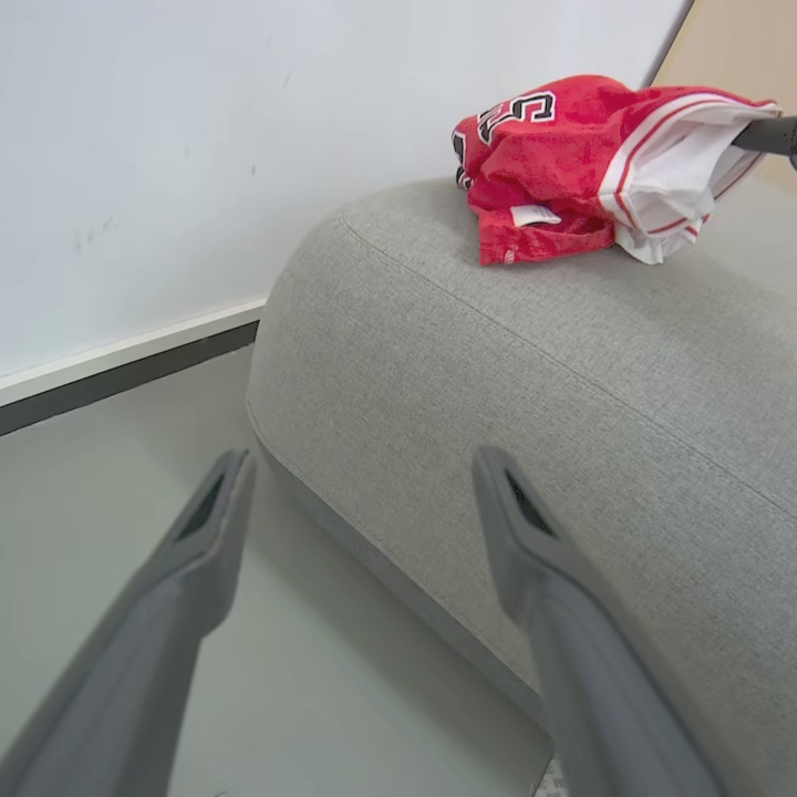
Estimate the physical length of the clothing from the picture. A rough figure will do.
8 inches.

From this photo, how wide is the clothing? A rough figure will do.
4 inches.

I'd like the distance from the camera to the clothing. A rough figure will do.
14 inches.

